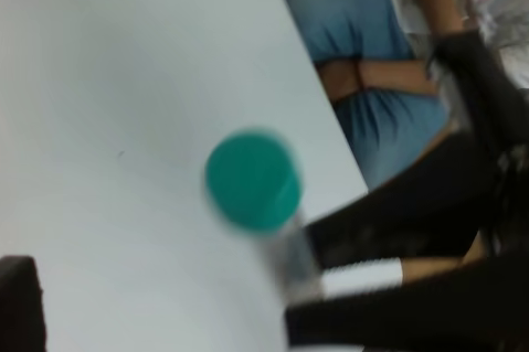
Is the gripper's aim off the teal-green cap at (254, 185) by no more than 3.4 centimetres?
yes
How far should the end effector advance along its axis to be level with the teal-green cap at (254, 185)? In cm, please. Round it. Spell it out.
two centimetres
